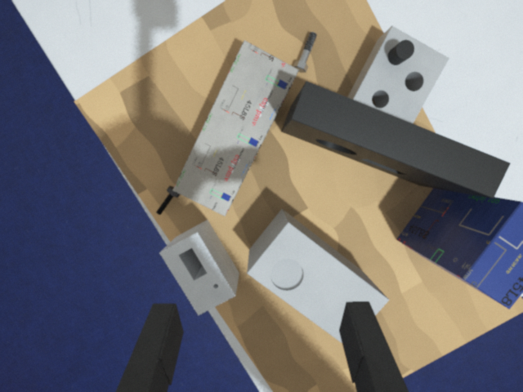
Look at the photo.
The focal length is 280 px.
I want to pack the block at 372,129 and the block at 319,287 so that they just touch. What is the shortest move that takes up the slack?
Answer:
7.7 centimetres
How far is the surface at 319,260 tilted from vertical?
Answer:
90°
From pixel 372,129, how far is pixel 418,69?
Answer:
11.2 centimetres
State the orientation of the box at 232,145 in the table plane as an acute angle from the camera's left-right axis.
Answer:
63°
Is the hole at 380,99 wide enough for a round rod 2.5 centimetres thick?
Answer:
no
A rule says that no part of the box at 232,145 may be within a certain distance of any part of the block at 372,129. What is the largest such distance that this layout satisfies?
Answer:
0.9 centimetres
